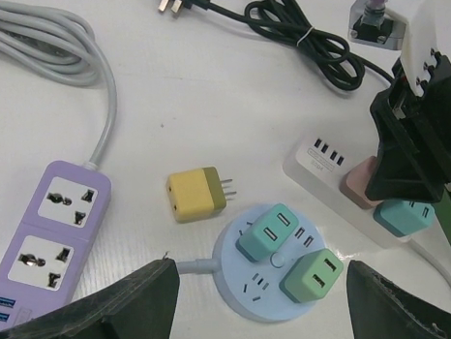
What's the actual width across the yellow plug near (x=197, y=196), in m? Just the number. 0.049
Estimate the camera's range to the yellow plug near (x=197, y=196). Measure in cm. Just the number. 33.5
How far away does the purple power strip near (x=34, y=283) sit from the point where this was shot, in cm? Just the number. 26.5
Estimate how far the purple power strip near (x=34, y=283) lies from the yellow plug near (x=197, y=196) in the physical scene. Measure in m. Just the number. 0.141
